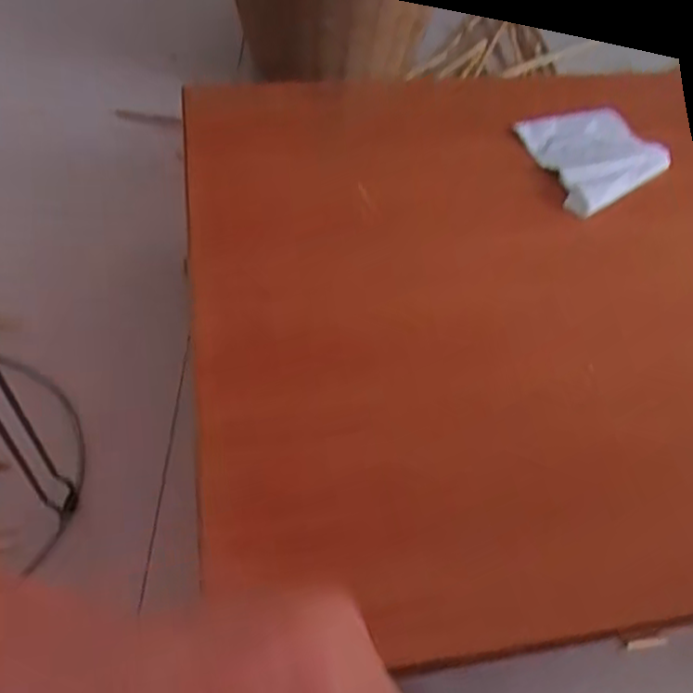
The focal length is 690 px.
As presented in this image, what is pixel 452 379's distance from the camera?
1.798ft

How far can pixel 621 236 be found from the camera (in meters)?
0.728

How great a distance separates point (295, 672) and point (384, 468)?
0.396 metres

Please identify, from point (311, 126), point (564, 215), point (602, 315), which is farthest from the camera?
point (311, 126)

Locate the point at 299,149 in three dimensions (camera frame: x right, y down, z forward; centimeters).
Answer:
(-6.2, -25.9, 91.5)

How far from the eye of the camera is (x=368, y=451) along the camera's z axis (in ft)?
1.742

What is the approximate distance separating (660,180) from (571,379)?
0.317 m

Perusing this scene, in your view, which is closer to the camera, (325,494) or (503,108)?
(325,494)

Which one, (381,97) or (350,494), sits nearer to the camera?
(350,494)

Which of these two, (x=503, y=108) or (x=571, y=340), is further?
(x=503, y=108)

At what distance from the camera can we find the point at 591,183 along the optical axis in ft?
2.480

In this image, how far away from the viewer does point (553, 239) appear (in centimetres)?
69.6

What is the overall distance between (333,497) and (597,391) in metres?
0.253

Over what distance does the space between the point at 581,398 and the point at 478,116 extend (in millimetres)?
396

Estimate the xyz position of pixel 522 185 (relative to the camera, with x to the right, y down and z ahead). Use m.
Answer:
(0.186, -0.170, 0.733)

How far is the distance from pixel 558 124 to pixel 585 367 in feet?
1.221

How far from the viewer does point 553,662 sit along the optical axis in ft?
2.178

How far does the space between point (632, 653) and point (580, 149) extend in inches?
21.26

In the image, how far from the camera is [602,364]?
0.624 meters

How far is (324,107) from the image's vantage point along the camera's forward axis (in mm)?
933

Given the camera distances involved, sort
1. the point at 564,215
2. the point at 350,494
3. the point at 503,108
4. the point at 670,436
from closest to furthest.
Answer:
the point at 350,494 → the point at 670,436 → the point at 564,215 → the point at 503,108

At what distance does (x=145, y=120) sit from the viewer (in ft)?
4.369

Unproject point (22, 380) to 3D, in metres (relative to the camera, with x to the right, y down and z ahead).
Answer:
(-0.395, 0.042, 0.849)
